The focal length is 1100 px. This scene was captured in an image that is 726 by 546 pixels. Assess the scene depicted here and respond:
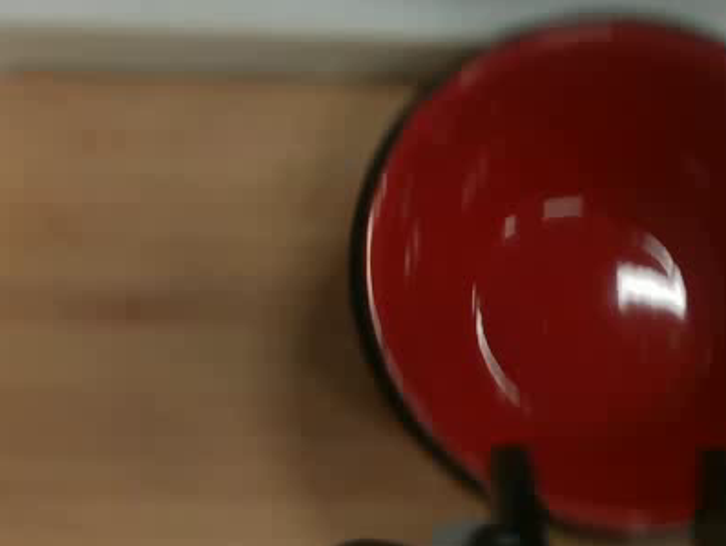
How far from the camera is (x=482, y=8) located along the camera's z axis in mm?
413

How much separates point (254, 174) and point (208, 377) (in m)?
0.075

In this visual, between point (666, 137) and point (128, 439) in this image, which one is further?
point (128, 439)

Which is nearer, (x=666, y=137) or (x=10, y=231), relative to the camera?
(x=666, y=137)

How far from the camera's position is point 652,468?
307 millimetres

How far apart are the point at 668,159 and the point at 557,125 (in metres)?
0.037

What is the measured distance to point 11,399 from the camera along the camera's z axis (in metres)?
0.371

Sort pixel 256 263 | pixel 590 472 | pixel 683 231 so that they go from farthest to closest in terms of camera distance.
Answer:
1. pixel 256 263
2. pixel 683 231
3. pixel 590 472

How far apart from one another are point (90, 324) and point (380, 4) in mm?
157

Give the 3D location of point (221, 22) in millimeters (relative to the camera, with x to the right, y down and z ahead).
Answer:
(-52, -92, 414)

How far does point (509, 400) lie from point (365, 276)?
2.58 inches

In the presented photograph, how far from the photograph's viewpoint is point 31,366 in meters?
0.375

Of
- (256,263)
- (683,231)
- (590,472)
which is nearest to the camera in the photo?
(590,472)

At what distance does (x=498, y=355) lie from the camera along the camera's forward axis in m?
0.335

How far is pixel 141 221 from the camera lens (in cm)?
39.0

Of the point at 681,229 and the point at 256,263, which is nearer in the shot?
the point at 681,229

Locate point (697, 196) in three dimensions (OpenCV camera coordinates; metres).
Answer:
(0.103, -0.024, 0.335)

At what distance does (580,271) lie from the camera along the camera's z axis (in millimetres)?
343

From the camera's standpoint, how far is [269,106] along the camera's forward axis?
1.323ft

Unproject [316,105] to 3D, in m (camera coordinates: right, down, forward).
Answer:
(-0.017, -0.061, 0.403)

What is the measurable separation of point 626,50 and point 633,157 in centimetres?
3.7

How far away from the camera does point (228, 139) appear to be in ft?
1.310

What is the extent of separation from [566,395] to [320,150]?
0.130 meters
